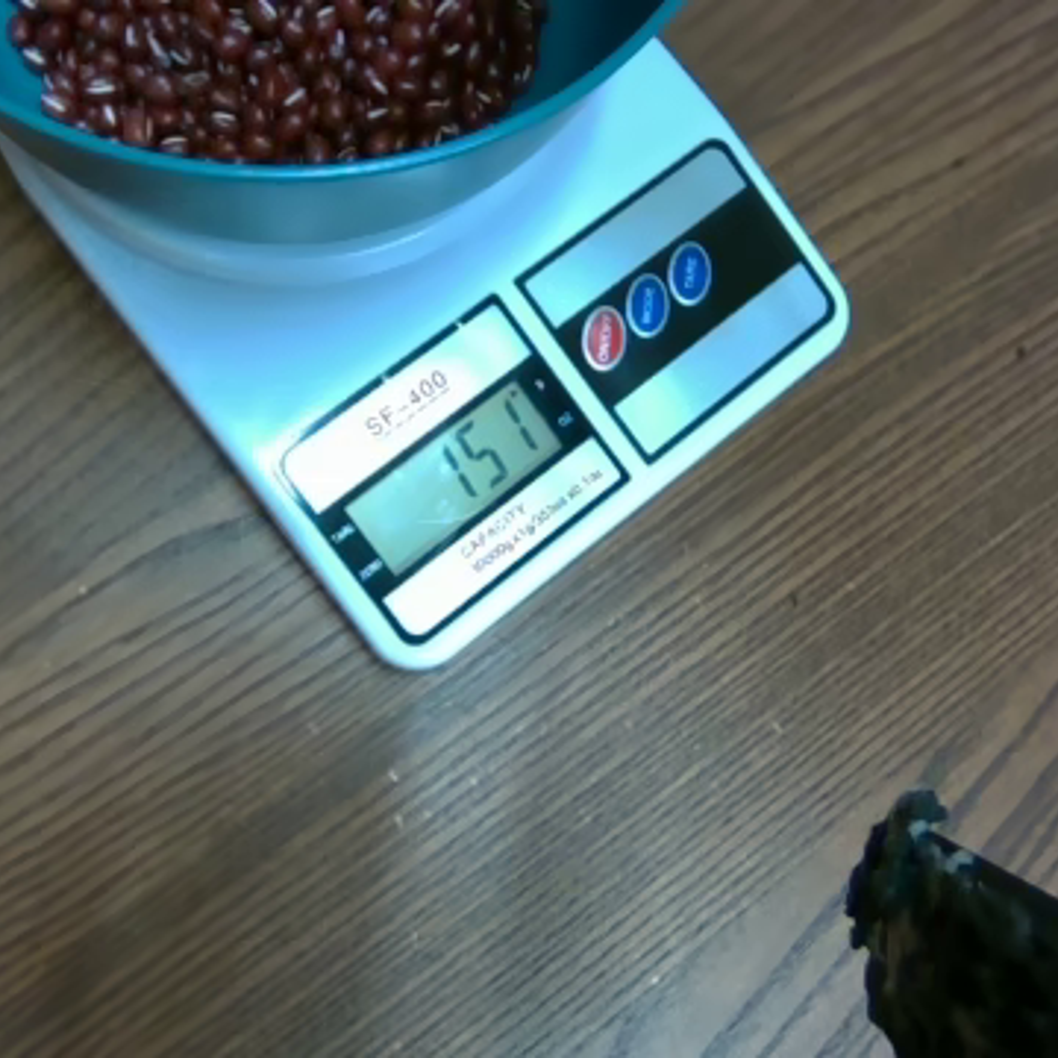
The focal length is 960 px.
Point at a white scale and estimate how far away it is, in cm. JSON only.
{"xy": [459, 380], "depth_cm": 22.7}
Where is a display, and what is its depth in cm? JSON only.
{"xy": [498, 442], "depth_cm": 22.8}
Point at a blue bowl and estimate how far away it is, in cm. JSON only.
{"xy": [257, 204], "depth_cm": 15.9}
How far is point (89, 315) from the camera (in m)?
0.24
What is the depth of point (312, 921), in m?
0.22
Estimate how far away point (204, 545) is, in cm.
23.5
